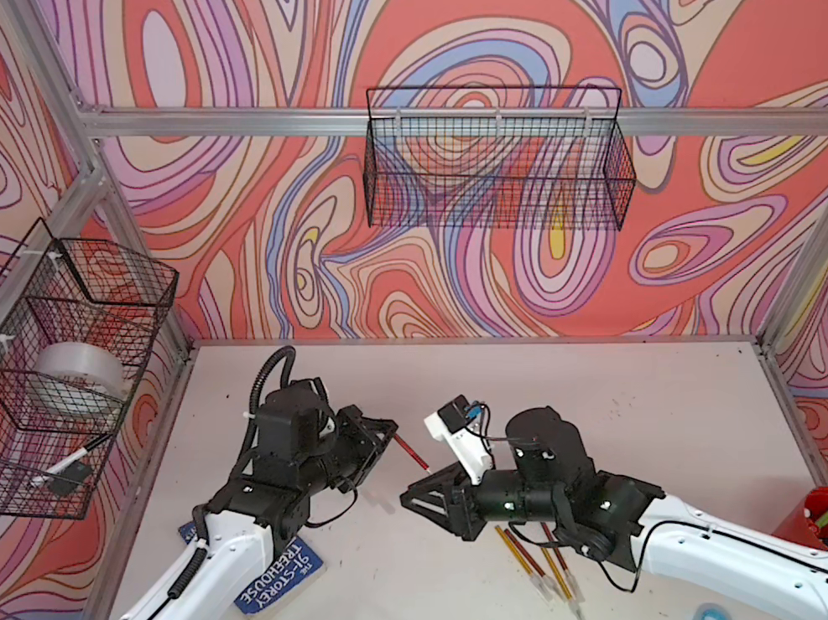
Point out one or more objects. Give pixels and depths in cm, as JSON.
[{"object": "small object in left basket", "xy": [65, 476], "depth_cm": 73.2}, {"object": "yellow knife centre group", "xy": [538, 584], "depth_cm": 90.3}, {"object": "grey duct tape roll", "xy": [81, 380], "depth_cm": 74.1}]
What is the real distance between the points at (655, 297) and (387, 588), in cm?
74.4
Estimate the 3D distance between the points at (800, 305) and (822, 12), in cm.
52.0
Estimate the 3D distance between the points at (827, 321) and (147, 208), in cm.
119.3
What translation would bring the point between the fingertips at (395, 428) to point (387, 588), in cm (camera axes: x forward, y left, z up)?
8.5, 1.8, -24.1
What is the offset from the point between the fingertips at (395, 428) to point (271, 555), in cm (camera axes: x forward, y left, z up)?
-23.7, 9.8, -11.0
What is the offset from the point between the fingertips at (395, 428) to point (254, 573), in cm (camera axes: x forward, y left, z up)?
-25.7, 10.8, -12.2
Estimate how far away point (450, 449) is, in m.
0.663
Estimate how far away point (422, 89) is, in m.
0.907
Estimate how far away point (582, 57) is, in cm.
87.6
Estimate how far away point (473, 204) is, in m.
1.051
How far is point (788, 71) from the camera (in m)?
0.898
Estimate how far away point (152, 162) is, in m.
0.966
